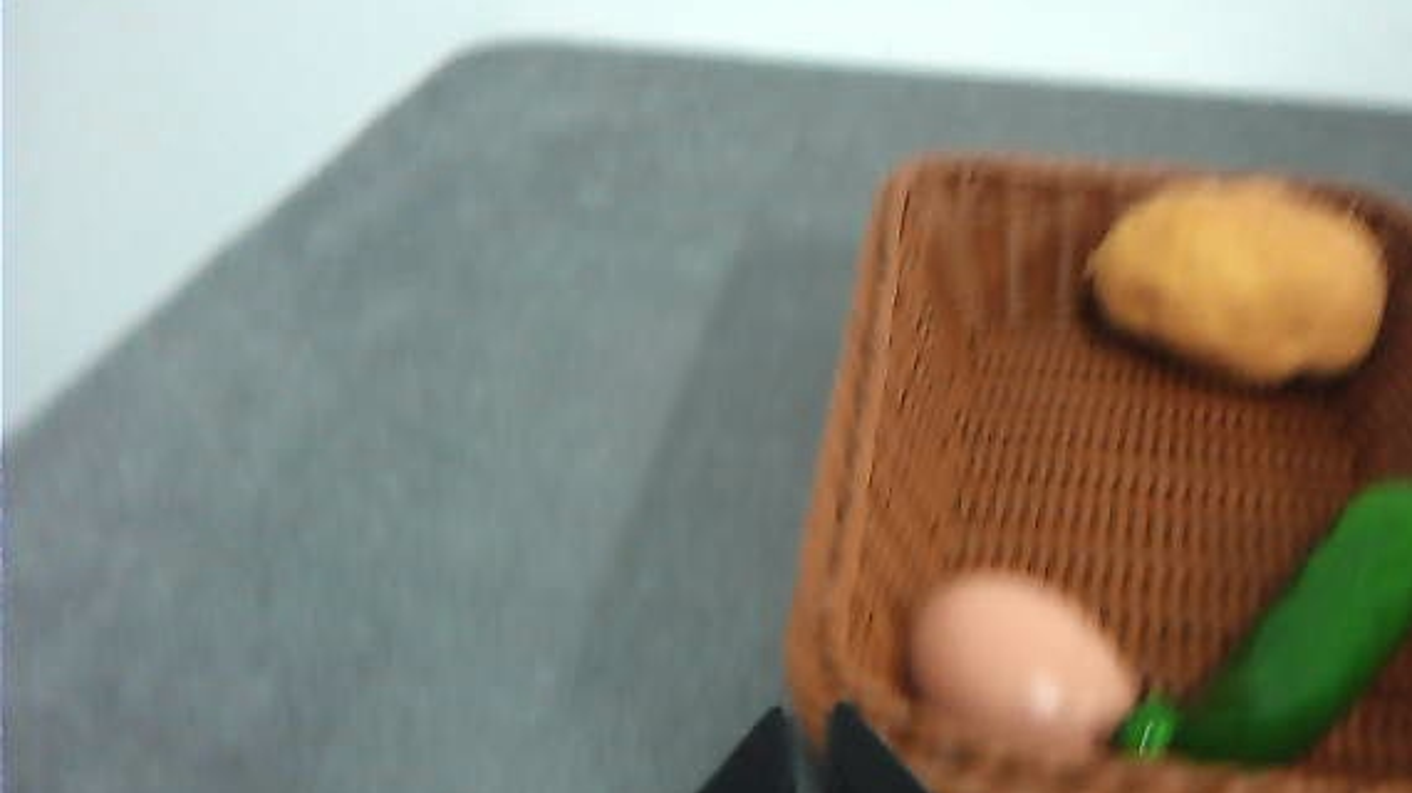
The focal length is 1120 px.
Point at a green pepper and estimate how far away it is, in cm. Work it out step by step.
Location: (1329, 615)
Edges: (1278, 595), (1365, 687)
Apparent size = sqrt((1365 - 1278)^2 + (687 - 595)^2) = 127 px
True size: about 2.8 cm
Distance from the camera = focal length * true size / apparent size = 1120 * 2.8 / 127 = 24.7 cm
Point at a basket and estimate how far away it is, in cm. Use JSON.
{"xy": [992, 417], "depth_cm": 37.7}
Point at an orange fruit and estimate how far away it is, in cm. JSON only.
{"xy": [1239, 281], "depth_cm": 35.7}
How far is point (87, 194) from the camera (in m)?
0.77
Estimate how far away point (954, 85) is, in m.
0.67
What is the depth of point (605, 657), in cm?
29.5
